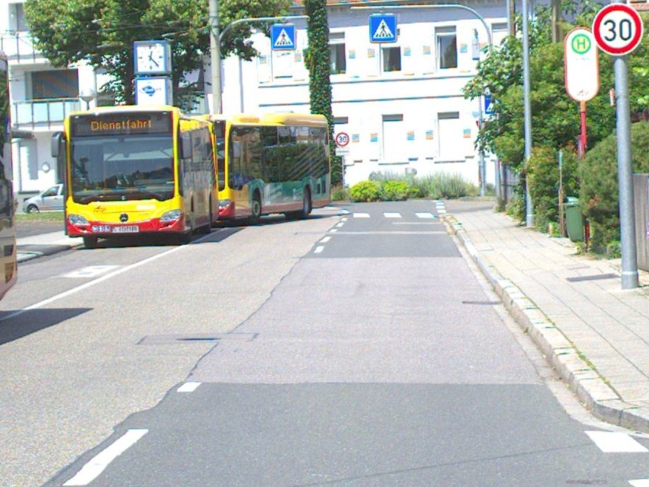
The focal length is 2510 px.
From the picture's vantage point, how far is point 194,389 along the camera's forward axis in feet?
60.5

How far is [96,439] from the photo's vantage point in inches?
589

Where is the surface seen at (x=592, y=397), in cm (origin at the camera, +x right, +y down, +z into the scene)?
(193, 110, 1806)

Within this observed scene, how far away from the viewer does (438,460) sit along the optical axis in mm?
13576

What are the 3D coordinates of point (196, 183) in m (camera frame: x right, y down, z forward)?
(-2.76, -1.28, 54.12)

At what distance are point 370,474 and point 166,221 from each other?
41.3m

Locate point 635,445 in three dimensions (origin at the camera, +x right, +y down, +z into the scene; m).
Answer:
(1.80, 1.16, 14.48)

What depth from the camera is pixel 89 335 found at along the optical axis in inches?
988

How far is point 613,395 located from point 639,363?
2.26m

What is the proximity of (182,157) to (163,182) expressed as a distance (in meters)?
0.98

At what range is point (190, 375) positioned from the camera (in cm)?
2004

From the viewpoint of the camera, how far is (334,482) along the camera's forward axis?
12581 millimetres

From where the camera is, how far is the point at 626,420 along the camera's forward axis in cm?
1619

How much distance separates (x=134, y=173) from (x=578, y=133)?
10.0 metres

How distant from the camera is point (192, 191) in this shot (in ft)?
178

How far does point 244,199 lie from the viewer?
221 feet
